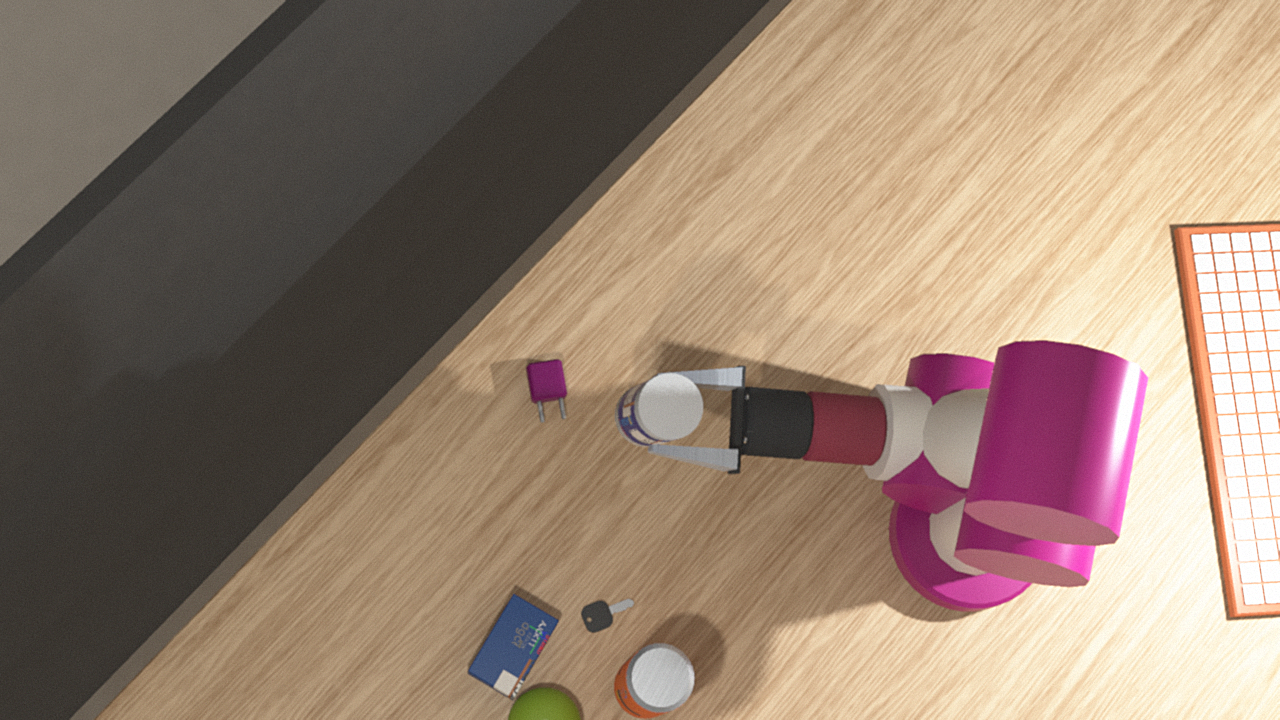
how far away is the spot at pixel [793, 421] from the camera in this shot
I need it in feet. 4.5 ft
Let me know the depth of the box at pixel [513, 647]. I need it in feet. 4.6 ft
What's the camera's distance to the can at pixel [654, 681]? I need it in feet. 4.3 ft
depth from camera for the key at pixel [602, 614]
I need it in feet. 4.8 ft
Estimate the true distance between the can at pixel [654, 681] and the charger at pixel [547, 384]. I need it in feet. 1.0 ft
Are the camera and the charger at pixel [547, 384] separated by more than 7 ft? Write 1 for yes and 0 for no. 0
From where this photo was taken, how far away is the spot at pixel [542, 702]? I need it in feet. 4.6 ft
